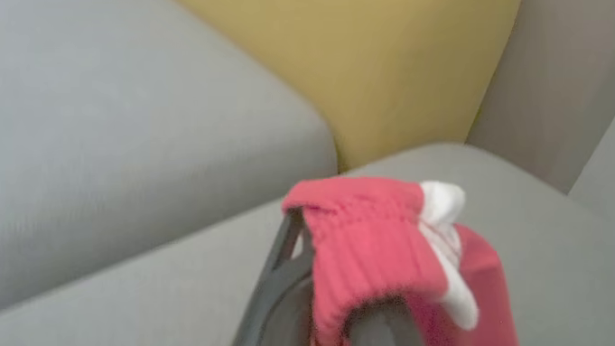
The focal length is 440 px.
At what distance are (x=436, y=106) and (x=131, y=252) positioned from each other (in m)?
0.546

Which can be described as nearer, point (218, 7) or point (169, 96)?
point (169, 96)

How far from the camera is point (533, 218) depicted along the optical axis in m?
0.582

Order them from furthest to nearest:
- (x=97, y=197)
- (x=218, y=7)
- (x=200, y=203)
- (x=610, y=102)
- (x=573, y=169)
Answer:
(x=218, y=7), (x=573, y=169), (x=610, y=102), (x=200, y=203), (x=97, y=197)

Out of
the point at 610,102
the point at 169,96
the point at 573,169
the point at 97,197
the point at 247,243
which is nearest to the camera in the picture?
the point at 247,243

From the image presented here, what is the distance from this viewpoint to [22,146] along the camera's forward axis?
580mm

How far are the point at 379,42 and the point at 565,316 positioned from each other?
1.525ft

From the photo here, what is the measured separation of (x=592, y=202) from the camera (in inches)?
39.69

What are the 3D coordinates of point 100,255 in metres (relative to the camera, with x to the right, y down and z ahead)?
(-0.258, 0.103, 0.559)

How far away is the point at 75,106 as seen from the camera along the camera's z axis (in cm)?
65.8

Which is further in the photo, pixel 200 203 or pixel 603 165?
pixel 603 165

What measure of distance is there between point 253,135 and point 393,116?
242 mm

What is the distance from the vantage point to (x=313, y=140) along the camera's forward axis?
762 mm

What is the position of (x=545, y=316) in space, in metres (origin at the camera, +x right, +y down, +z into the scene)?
(0.243, 0.147, 0.440)

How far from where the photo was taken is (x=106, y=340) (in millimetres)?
369

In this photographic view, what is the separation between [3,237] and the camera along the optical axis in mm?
509

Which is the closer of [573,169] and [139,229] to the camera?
[139,229]

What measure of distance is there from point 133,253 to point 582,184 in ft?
3.252

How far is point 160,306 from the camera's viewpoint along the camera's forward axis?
402 mm

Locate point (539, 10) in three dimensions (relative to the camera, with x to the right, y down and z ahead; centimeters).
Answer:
(42.5, -29.8, 77.9)

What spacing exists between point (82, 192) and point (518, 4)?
77.8 cm

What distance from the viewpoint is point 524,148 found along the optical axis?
88.1cm

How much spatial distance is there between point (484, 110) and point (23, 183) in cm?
83.1
